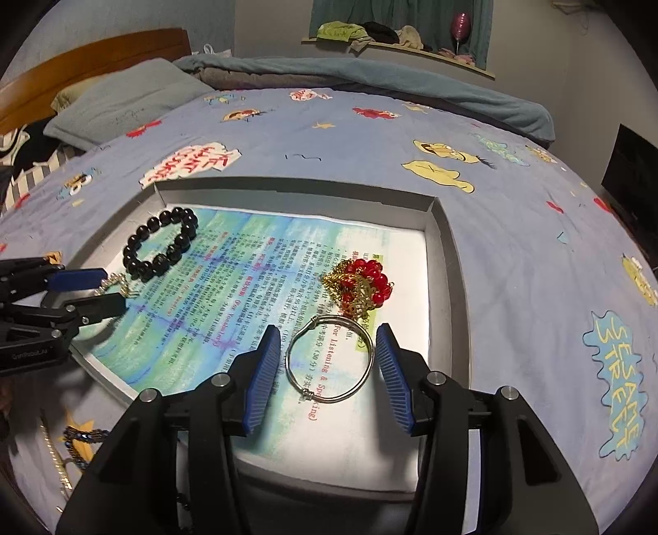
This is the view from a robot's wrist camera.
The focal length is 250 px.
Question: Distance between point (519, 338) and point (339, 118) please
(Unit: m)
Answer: 0.545 m

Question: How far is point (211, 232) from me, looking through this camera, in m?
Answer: 0.206 m

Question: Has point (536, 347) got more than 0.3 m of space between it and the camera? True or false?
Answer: False

